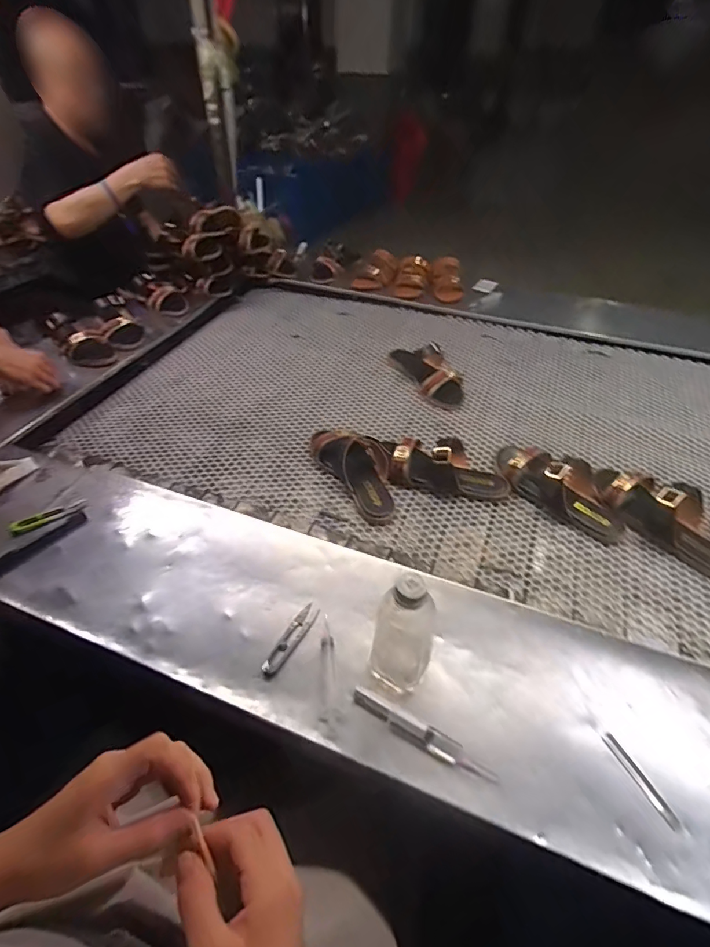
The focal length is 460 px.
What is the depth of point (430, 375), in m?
0.98
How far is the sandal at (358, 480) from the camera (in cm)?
78.9
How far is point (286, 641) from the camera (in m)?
0.57
